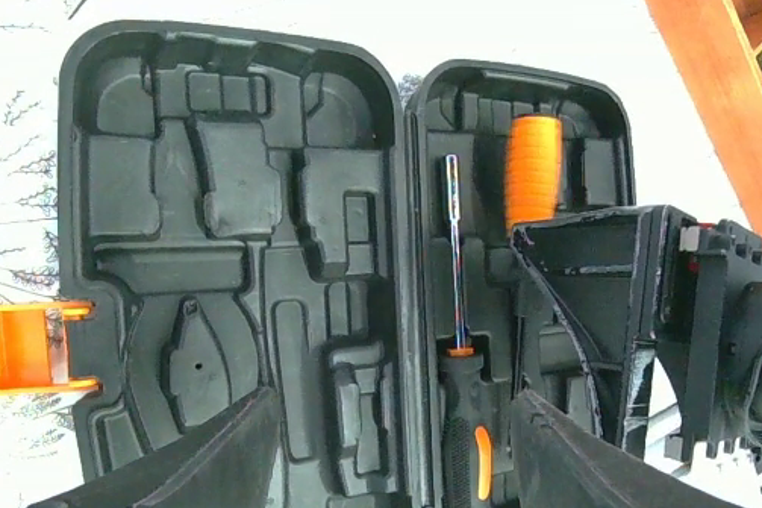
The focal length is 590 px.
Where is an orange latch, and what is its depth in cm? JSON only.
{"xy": [17, 338], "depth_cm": 22.9}
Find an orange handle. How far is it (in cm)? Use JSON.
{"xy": [535, 149], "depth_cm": 30.0}
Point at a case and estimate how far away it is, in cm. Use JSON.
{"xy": [253, 213], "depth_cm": 25.6}
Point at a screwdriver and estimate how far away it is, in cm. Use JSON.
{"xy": [465, 445], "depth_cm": 30.6}
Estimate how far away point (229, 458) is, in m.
0.11
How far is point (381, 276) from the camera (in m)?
0.29
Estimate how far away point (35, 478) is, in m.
0.25
